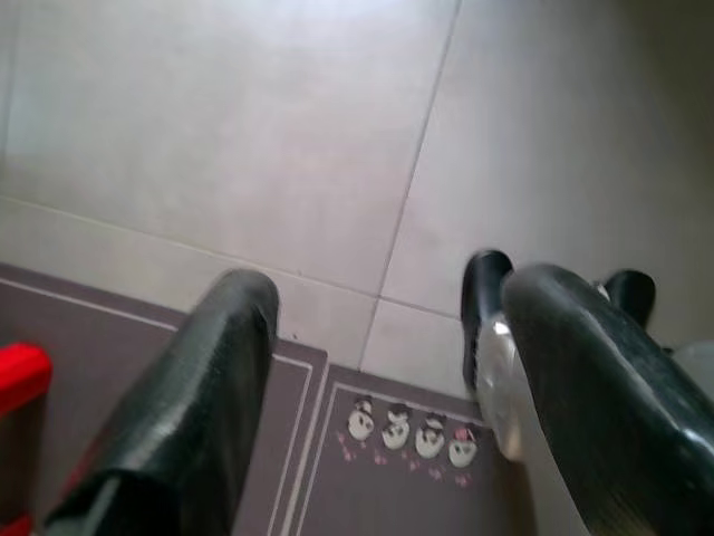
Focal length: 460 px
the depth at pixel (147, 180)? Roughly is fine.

Approx. 62 centimetres

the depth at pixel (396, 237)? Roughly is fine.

Approx. 61 centimetres

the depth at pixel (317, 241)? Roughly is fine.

Approx. 61 centimetres

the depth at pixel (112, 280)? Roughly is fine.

Approx. 65 centimetres

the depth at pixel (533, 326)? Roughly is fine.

Approx. 9 centimetres

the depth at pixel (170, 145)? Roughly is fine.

Approx. 61 centimetres

